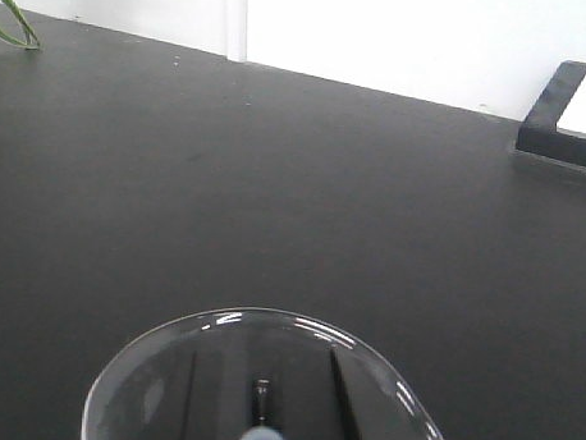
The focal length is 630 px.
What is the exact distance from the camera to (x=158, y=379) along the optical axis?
163mm

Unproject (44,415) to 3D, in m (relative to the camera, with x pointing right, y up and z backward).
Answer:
(-0.107, -0.084, -0.267)

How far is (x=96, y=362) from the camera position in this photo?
301 millimetres

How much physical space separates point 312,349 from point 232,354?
0.56 inches

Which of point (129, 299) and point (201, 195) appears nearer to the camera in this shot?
point (129, 299)

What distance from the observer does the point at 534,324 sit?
353mm

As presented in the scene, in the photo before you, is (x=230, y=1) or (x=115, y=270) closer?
(x=115, y=270)

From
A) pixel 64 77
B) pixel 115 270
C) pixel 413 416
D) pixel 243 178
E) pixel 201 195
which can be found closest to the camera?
pixel 413 416

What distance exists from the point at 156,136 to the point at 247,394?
0.529 m

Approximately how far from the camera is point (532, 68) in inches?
25.60

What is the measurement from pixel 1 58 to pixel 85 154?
39.6cm

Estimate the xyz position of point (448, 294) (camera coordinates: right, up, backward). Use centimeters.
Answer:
(9.1, -4.4, -37.6)

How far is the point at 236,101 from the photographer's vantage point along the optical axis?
705mm

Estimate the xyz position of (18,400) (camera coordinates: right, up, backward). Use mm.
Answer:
(-121, -80, -273)

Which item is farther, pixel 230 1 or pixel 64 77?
pixel 230 1

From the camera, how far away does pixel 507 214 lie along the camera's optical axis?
47.4 centimetres

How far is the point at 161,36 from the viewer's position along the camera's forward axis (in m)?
0.992

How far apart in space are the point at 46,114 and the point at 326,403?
61.4 cm

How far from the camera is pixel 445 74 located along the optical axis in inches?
27.99

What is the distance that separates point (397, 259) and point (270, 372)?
1.027 feet

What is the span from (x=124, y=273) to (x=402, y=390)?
0.584 feet

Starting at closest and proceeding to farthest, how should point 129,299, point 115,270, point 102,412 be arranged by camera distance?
point 102,412 → point 129,299 → point 115,270

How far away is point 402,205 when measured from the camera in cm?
48.5
